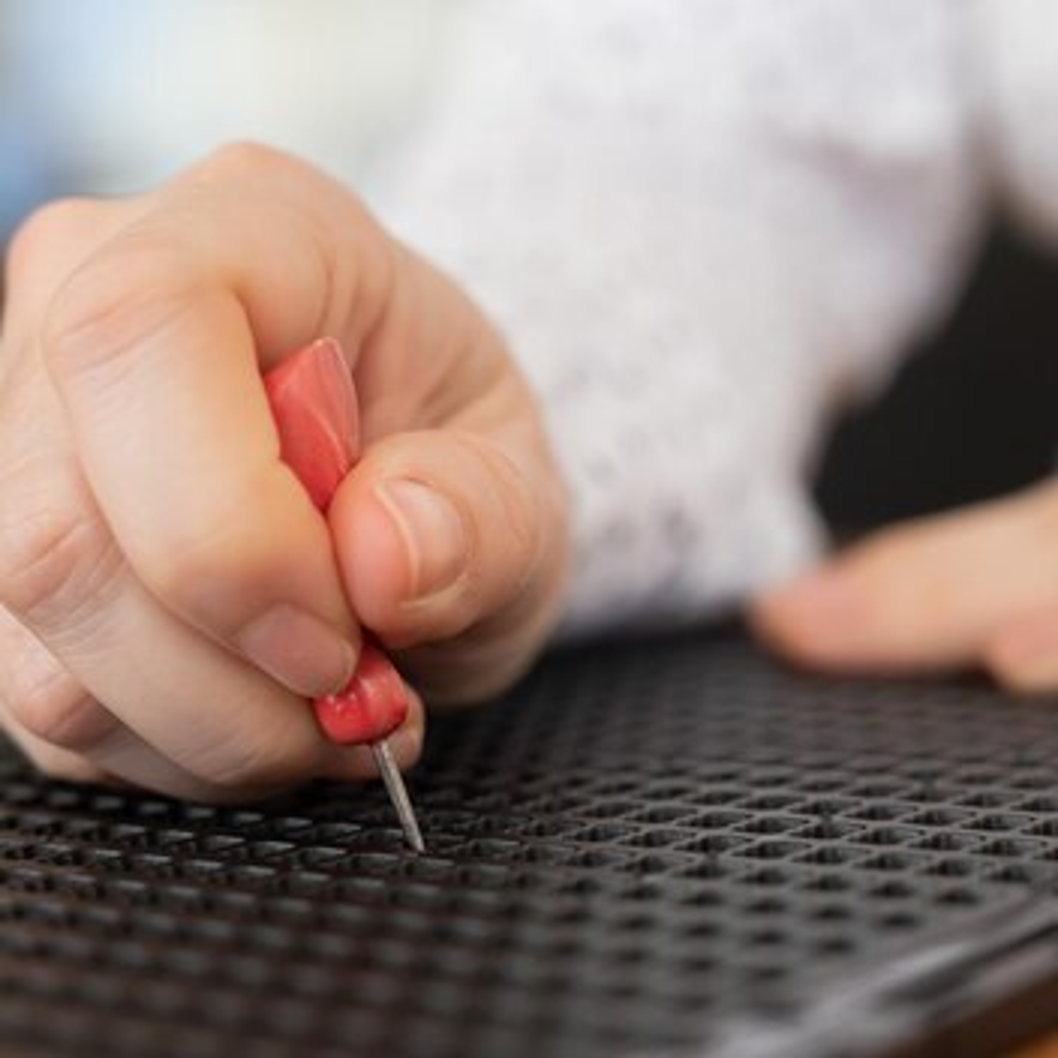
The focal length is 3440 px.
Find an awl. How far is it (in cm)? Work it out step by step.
Location: (320, 470)
Endpoints: (302, 350), (416, 849)
Size in the image = sqrt((416 - 302)^2 + (849 - 350)^2) = 512 px
Actual size: about 7.2 cm
Distance = focal length * actual size / size in the image = 3440 * 7.2 / 512 = 48.4 cm
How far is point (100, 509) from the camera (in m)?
0.484
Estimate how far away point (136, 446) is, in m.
0.469
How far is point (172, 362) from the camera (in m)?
0.472
